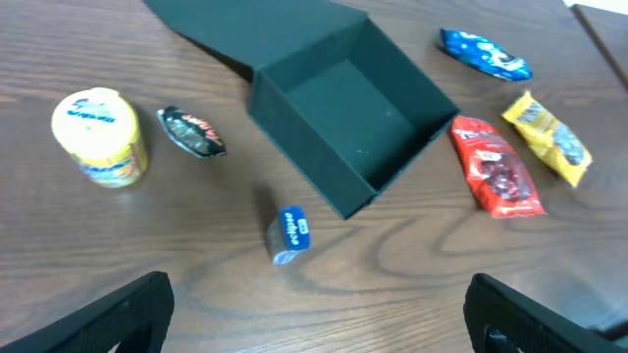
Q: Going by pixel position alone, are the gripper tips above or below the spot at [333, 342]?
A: Above
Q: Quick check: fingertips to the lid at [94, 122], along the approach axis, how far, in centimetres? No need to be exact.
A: About 17 cm
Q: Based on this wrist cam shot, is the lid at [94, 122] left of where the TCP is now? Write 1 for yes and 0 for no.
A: 1
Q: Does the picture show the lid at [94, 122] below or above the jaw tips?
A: Above
